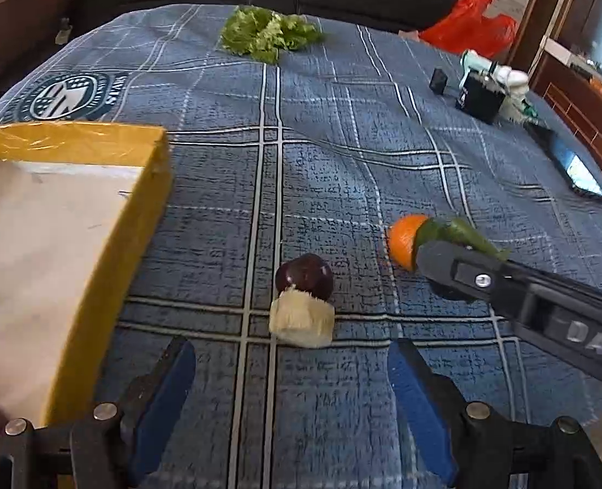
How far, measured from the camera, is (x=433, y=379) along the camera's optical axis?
0.281ft

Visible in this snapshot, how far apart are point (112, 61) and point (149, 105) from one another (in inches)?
6.21

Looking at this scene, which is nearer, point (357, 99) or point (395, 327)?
point (395, 327)

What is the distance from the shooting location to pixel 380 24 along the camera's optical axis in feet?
3.822

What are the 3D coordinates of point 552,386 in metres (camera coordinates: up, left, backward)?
(-0.091, -0.166, -0.161)

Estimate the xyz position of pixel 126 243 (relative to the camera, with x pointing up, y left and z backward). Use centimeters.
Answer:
(0.1, 8.4, -14.7)

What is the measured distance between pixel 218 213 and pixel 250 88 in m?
0.171

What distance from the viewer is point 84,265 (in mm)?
162

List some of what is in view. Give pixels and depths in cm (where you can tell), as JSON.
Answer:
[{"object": "yellow box", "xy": [113, 268], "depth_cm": 13.5}, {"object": "red bag", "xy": [468, 23], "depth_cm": 83.9}, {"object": "dark phone", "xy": [577, 167]}, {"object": "black box", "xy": [482, 96], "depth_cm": 34.2}]

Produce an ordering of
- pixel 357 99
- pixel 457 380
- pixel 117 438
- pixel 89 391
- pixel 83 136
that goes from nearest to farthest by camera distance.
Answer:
pixel 117 438 → pixel 89 391 → pixel 457 380 → pixel 83 136 → pixel 357 99

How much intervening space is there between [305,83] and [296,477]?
0.327m

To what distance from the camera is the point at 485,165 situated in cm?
30.0

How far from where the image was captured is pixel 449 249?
135mm

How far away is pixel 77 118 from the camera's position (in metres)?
0.254

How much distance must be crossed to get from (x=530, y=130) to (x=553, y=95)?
38.19 inches

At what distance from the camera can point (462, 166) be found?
0.273m

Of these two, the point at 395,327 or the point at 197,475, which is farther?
the point at 395,327

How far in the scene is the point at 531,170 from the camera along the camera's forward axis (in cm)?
30.6
